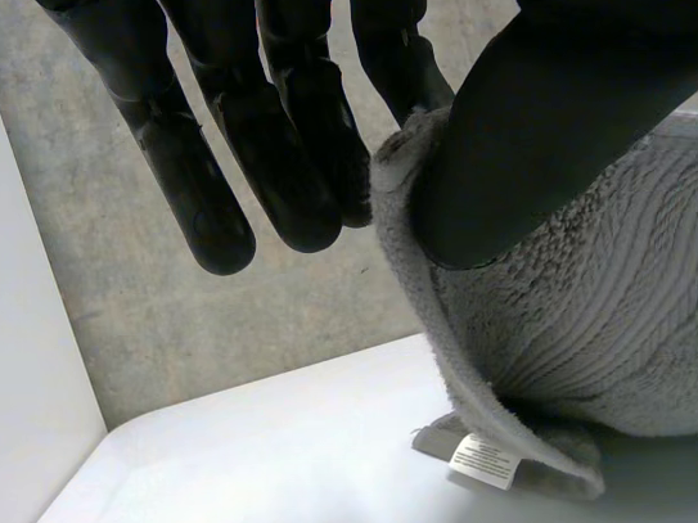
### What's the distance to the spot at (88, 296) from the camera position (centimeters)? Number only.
62.2

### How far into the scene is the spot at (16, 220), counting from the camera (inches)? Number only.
22.4

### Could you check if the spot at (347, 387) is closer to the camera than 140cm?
Yes

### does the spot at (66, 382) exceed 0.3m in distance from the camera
Yes

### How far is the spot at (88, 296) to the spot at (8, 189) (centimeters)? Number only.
14.7

